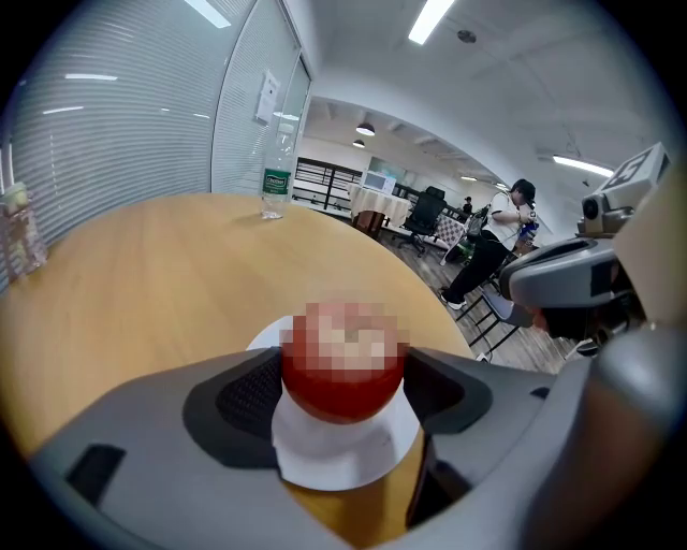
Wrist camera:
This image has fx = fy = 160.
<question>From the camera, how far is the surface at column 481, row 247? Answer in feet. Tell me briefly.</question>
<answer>4.2 ft from the camera.</answer>
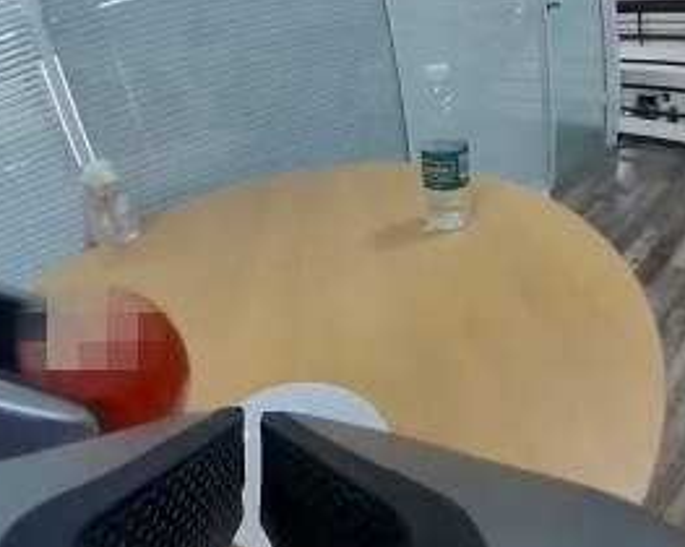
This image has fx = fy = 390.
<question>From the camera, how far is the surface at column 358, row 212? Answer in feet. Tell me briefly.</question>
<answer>2.2 ft from the camera.</answer>
